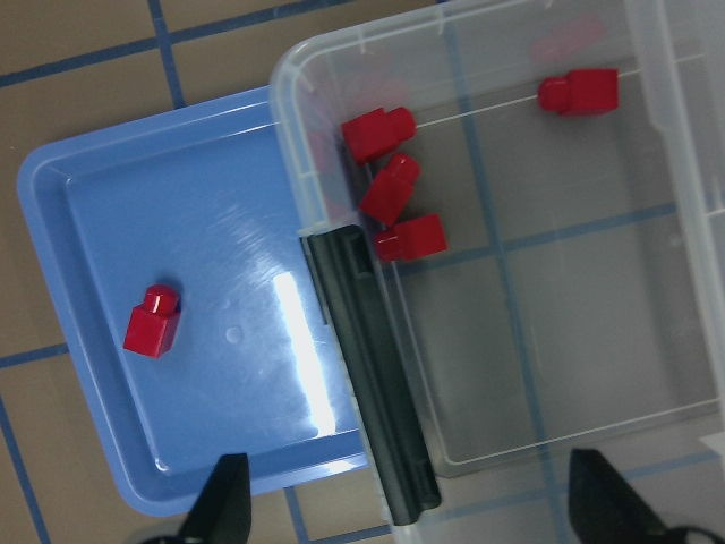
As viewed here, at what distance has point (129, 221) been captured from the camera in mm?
460

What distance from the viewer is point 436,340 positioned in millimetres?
469

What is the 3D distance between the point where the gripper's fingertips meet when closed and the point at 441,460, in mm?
347

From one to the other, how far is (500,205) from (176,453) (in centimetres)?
37.0

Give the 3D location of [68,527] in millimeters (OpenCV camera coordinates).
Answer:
(-281, 239, 494)

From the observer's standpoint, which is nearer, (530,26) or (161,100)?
(530,26)

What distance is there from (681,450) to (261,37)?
526 millimetres

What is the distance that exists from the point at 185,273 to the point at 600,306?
370 millimetres

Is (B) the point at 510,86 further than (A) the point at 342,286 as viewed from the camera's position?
Yes

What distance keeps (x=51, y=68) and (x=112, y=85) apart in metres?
0.054

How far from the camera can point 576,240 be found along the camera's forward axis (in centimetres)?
46.0

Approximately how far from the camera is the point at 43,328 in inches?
18.56

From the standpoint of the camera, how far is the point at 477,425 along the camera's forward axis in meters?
0.479

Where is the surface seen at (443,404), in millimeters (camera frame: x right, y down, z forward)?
(71, 118, 476)

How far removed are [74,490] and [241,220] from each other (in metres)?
0.300

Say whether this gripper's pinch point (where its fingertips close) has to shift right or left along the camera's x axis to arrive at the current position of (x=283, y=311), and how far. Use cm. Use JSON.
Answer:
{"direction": "left", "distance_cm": 8.5}

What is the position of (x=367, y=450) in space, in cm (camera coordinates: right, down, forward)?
(0.1, 10.3, 30.7)

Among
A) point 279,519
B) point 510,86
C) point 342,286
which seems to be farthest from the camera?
point 279,519

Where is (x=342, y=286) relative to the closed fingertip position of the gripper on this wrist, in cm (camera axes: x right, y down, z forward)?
(-2.5, -5.1, 13.0)

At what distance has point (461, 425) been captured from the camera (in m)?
0.479

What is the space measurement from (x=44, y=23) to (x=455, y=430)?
0.503 meters

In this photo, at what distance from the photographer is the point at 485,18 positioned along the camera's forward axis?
290 mm

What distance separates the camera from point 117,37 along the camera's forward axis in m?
0.444

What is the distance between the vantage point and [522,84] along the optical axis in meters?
0.442

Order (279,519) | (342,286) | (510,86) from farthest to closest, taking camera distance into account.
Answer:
(279,519), (510,86), (342,286)

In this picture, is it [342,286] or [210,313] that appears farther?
[210,313]

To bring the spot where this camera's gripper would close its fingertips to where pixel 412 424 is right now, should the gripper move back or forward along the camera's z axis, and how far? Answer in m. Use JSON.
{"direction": "forward", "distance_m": 0.146}
